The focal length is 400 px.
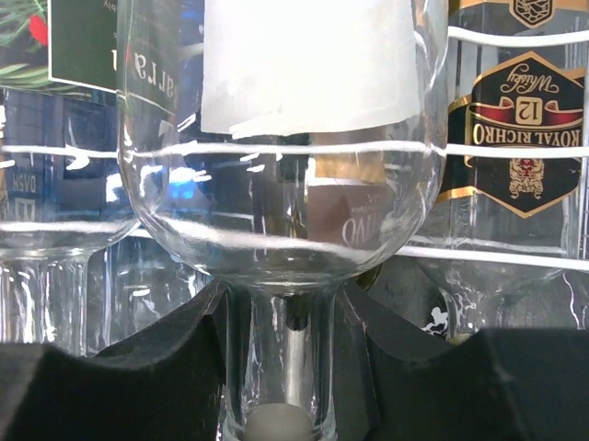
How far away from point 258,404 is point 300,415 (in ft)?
0.044

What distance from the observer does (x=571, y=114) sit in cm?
17.4

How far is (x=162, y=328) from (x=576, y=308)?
24.9 centimetres

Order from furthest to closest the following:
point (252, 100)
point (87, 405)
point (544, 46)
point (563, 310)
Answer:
point (563, 310) > point (544, 46) > point (252, 100) > point (87, 405)

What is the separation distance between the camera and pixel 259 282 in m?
0.113

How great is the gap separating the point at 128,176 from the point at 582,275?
0.834 ft

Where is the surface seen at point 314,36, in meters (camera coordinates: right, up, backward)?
(0.005, 0.044, -0.096)

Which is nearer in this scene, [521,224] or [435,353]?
[435,353]

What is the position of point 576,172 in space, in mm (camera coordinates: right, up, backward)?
(123, 21, -175)

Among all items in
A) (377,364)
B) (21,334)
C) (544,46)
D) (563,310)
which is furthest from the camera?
(563,310)

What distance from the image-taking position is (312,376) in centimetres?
12.3

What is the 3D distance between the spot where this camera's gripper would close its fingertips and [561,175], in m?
0.130

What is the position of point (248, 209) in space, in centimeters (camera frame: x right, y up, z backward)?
(-1.2, 0.3, -10.4)

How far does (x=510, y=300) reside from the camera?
0.649 feet

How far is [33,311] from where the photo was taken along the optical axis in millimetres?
147

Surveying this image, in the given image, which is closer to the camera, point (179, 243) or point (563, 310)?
point (179, 243)

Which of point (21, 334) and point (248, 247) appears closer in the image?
point (248, 247)

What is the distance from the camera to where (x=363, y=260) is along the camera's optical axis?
0.371ft

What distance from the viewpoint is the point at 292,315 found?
11.9cm

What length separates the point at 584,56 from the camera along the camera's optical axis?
17.5 cm

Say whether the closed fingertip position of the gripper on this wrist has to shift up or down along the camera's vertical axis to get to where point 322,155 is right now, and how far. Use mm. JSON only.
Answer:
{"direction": "up", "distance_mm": 37}

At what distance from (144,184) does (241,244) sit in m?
0.032

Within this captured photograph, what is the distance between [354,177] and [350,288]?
0.108 feet

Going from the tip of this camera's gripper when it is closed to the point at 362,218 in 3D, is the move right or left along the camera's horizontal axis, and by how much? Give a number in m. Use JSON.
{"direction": "right", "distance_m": 0.023}

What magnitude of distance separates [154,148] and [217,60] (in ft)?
0.095

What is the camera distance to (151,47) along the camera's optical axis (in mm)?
106

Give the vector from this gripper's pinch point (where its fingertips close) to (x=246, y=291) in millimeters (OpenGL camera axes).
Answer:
(-10, -1, 31)
